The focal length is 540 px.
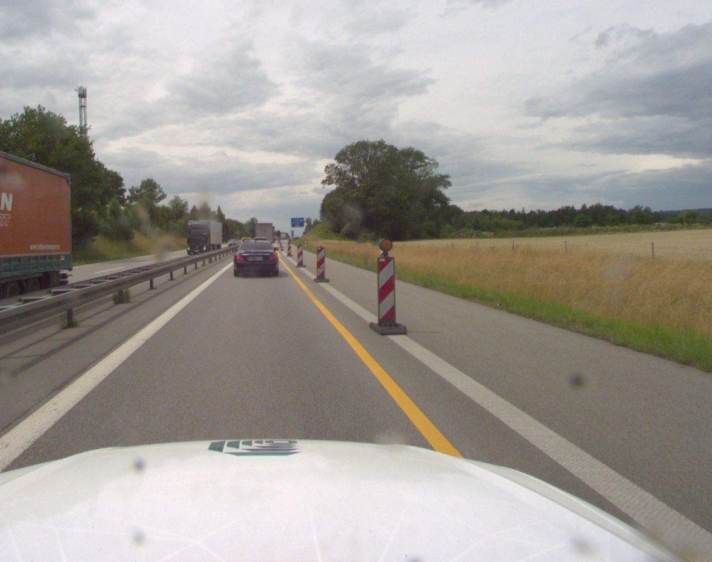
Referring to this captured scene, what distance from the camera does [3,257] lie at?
11.9 m

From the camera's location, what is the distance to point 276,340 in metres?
8.13

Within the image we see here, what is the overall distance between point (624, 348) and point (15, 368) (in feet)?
26.0

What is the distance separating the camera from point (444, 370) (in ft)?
21.5

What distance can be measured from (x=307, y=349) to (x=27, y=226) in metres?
10.2

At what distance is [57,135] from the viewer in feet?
148

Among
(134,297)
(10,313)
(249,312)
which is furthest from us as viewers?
(134,297)

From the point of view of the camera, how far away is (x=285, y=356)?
23.1 ft

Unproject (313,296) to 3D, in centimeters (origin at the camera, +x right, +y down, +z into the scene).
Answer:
(-122, 39, 1429)

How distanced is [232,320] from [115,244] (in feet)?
191

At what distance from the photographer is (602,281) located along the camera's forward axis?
58.5 feet

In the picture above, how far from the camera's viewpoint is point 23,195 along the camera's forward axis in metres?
12.9

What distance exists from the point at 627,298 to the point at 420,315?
796 centimetres

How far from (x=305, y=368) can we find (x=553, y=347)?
3.48 metres

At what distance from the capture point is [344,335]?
866 centimetres

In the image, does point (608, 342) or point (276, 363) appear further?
point (608, 342)

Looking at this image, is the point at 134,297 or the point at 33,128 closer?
the point at 134,297

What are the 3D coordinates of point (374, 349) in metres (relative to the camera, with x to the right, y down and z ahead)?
(0.17, 0.89, 7.61)

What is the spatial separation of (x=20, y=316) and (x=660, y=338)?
28.3ft

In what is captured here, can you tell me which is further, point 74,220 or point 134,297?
point 74,220

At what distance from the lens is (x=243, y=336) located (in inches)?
324

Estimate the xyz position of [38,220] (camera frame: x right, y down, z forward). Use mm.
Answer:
(-9082, -1672, 13967)

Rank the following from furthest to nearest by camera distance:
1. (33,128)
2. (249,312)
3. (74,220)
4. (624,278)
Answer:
1. (33,128)
2. (624,278)
3. (74,220)
4. (249,312)
